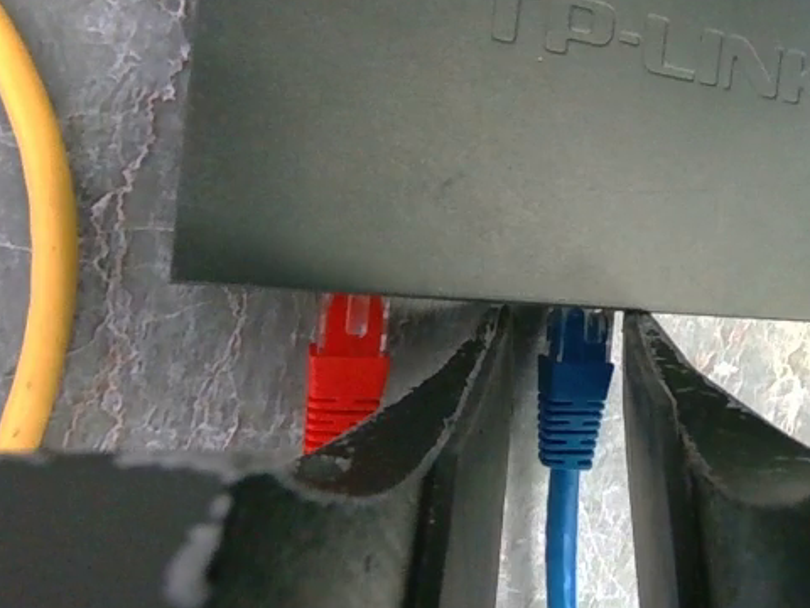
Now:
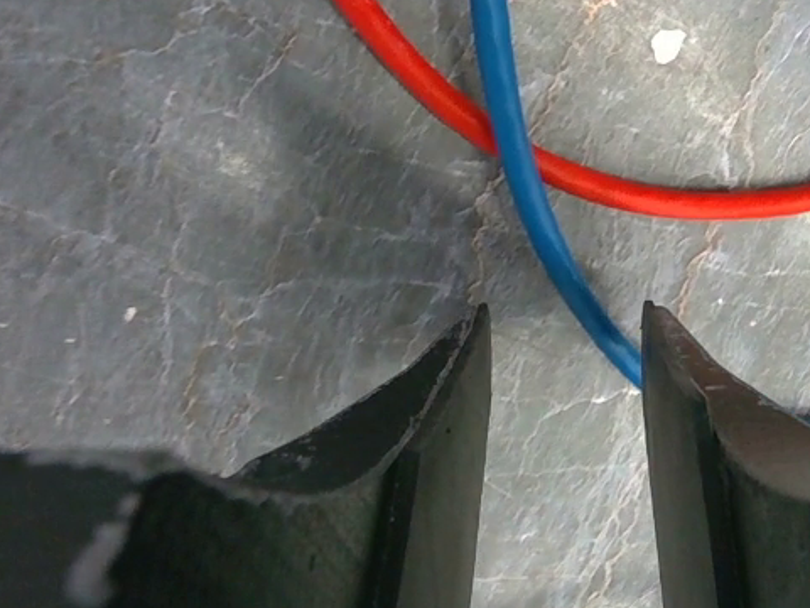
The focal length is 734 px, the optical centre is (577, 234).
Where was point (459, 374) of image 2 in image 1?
on the gripper
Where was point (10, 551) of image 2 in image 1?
on the gripper
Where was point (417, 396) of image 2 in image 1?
on the gripper
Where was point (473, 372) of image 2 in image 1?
on the gripper
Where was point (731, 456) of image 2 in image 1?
on the gripper
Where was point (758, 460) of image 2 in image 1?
on the gripper
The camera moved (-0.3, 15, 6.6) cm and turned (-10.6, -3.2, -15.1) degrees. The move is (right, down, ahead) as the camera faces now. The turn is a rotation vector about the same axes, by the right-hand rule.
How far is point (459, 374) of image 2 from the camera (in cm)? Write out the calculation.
Match in image 1: it moves with the camera, so can't triangulate
Depth ≈ 10.6 cm
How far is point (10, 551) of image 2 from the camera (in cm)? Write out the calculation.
Match in image 1: it moves with the camera, so can't triangulate
Depth ≈ 3.1 cm
